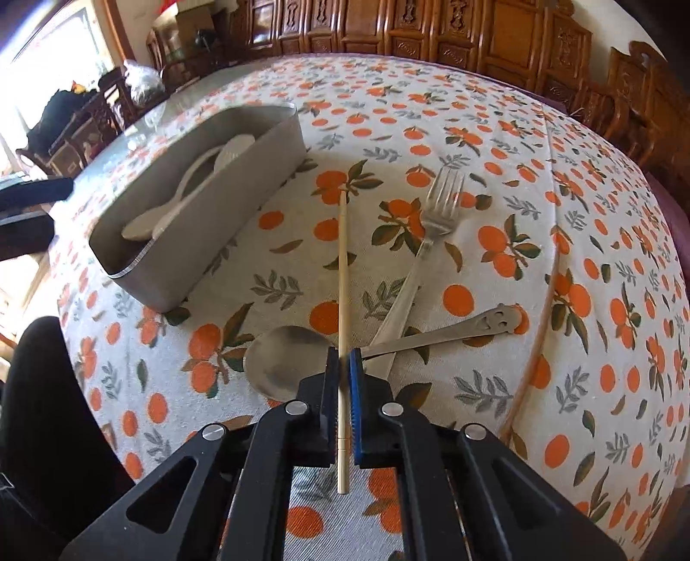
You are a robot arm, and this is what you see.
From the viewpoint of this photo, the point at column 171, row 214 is 197 mm away.
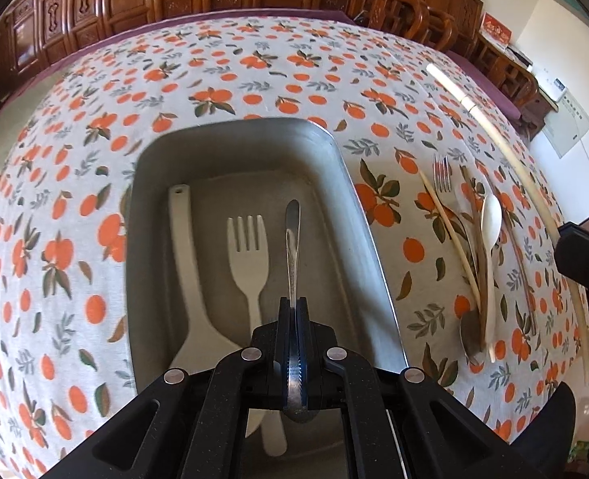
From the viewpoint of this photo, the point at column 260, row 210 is 176 mm away.
